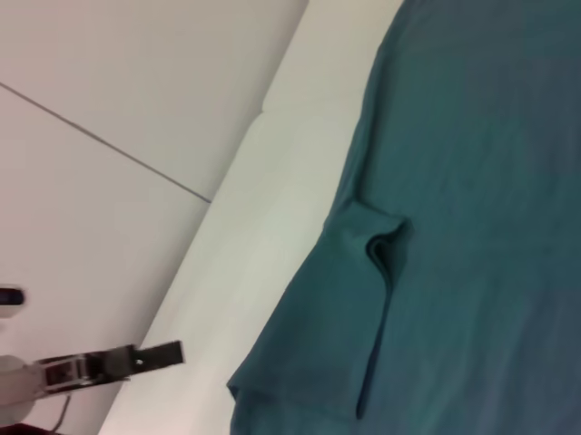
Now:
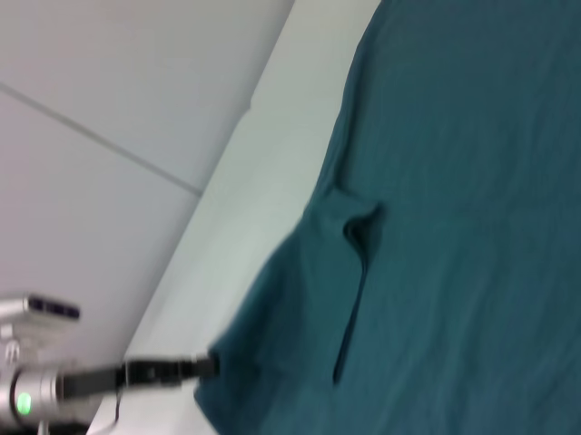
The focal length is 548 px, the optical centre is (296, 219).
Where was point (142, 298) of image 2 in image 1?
[148, 310]
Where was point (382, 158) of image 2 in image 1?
[407, 169]
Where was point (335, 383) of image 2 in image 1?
[358, 419]
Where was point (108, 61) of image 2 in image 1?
[114, 63]
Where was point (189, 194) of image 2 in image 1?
[198, 201]
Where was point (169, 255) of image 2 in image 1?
[176, 265]
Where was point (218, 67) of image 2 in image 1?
[228, 70]
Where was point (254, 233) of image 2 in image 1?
[267, 246]
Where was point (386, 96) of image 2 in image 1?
[410, 103]
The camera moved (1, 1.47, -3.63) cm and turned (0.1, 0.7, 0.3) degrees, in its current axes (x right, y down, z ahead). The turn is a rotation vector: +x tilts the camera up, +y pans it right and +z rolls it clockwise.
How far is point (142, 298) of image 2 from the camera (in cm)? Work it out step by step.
In image 1: (148, 310)
Lens distortion: small
With the camera's turn undone = (148, 310) rotated by (-0.1, -0.7, -0.3) degrees = (141, 312)
Shift in y = 312 - 298 = 14 px
Pixels from centre = 312 - 219 = 93 px
Depth = (focal length * move down - pixels from centre * move ahead) / shift = (548 * 1.47 - 93 * (-3.63)) / 14 = (805.56 - (-337.59)) / 14 = 1143.15 / 14 = 81.7 cm
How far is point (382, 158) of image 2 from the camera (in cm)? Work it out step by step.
In image 1: (407, 169)
Lens distortion: small
With the camera's turn undone = (407, 169) rotated by (-0.1, -0.7, -0.3) degrees = (400, 170)
Shift in x = 400 - 382 = 18 px
Pixels from centre = 400 - 296 = 104 px
Depth = (focal length * move right - pixels from centre * move ahead) / shift = (548 * 1 - 104 * (-3.63)) / 18 = (548 - (-377.52)) / 18 = 925.52 / 18 = 51.4 cm
